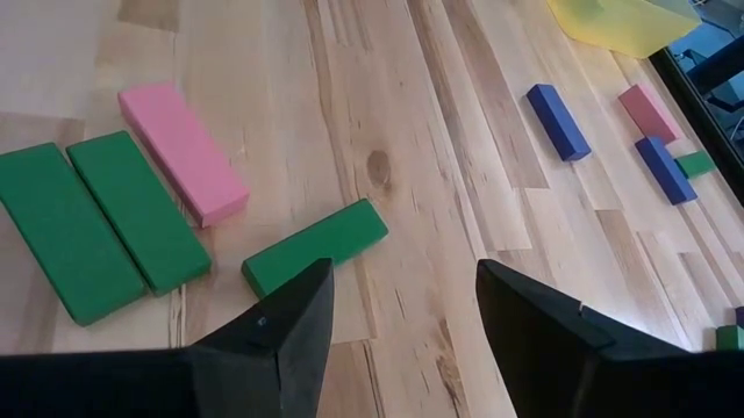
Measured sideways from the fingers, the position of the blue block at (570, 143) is 0.151 meters to the right.
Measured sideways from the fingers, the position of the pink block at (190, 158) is 0.101 meters to the left.
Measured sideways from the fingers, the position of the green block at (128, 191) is 0.118 meters to the left.
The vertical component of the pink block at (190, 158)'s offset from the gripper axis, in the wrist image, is 0.016 meters up.
